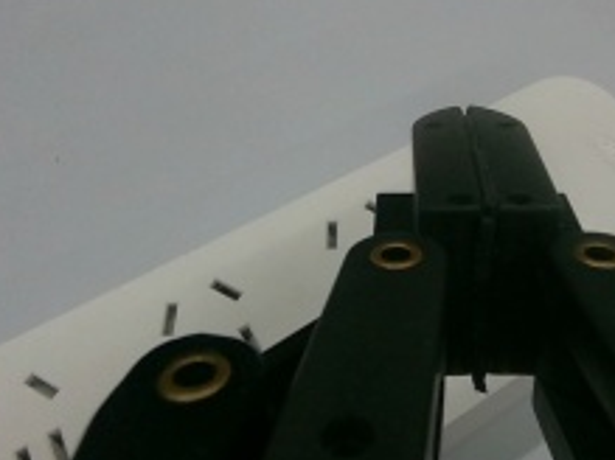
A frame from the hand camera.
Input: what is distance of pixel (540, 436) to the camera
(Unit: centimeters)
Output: It's roughly 15.5 centimeters from the lens.
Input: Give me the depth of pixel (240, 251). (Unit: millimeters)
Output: Around 156 millimeters.
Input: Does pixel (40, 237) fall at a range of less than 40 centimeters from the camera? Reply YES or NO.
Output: YES
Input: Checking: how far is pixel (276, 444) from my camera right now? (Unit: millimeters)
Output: Around 54 millimeters.
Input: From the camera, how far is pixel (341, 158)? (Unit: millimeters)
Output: The depth is 206 millimeters.
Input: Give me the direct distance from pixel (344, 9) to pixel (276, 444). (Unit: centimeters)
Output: approx 22.3 centimeters
